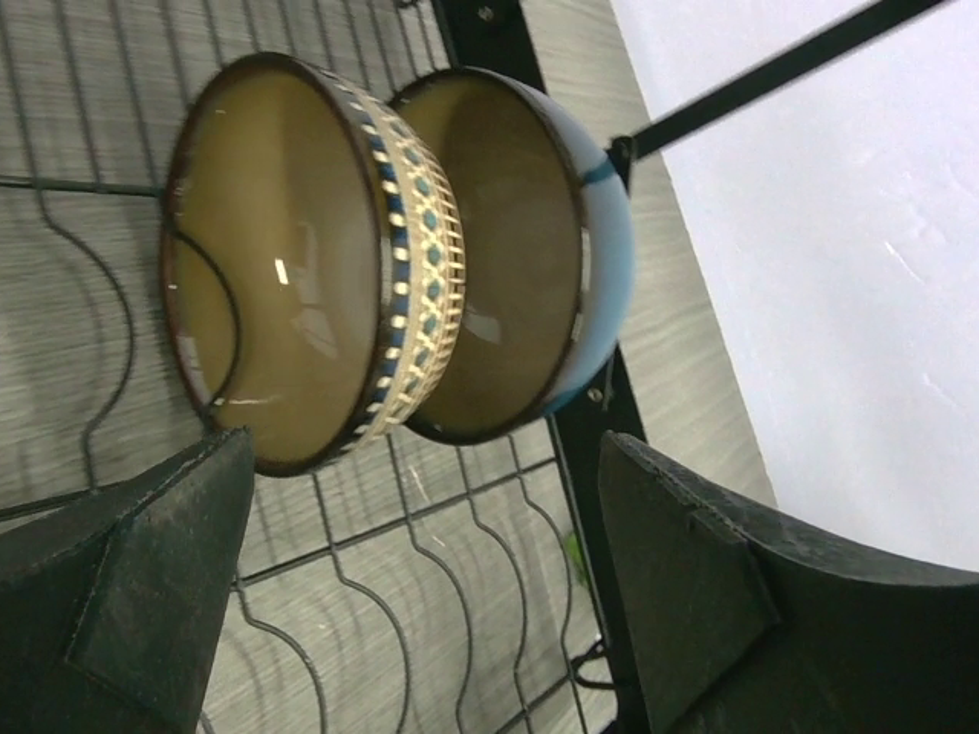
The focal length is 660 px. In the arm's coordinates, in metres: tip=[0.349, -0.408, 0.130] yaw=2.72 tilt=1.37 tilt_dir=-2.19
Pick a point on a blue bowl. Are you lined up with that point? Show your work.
Blue bowl: at (537, 187)
Going straight down, the gripper lands at: (351, 473)
Error right in the picture ≈ 0.027 m
Error up in the picture ≈ 0.080 m
Picture right, in the arm's axes = (cos(yaw), sin(yaw)) = (cos(2.72), sin(2.72)) = (-0.912, 0.409)
Picture up, in the arm's axes = (-sin(yaw), cos(yaw)) = (-0.409, -0.912)
Move = error right · picture right + error up · picture up = 0.027 · (-0.912, 0.409) + 0.080 · (-0.409, -0.912) = (-0.057, -0.062) m
New position = tip + move = (0.349, -0.408) + (-0.057, -0.062) = (0.292, -0.470) m
Length of the move = √((-0.057)² + (-0.062)²) = 0.084 m
Lined up (within 0.02 m)? 0.084 ≥ 0.02, so no
